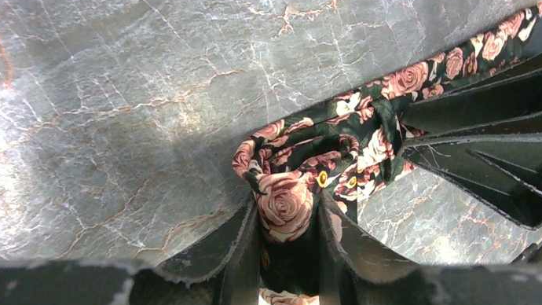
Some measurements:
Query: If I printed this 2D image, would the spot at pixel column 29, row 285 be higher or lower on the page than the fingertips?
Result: lower
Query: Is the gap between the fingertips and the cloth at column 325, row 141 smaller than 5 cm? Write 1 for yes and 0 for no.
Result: 1
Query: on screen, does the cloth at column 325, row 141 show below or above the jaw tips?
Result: above
